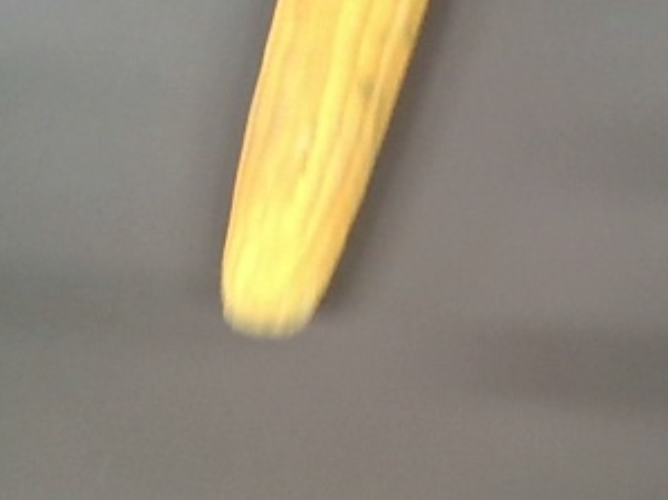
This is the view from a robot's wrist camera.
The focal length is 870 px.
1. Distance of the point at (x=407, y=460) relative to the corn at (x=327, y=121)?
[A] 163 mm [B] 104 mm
A
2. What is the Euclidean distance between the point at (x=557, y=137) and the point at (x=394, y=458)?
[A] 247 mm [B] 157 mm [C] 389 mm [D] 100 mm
B
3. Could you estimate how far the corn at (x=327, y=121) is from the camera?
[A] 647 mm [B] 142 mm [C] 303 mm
C
